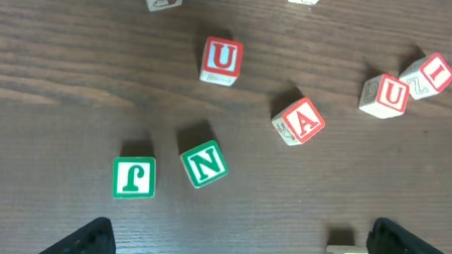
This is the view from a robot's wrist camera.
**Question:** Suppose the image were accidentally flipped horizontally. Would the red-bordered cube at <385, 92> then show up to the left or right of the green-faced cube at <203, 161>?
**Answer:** Left.

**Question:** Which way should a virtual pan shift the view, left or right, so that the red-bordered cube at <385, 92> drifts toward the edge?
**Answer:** Left.

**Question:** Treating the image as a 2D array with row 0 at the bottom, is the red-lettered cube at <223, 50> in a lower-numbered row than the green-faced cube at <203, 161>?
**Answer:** No.

